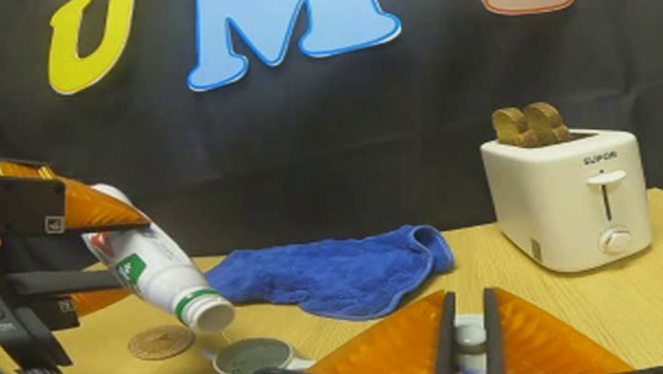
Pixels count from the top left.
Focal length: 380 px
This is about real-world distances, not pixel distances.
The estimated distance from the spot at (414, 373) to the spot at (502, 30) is 48.4 centimeters.
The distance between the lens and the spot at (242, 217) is 60.2 centimeters.
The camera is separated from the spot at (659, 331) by 15.2 centimeters.
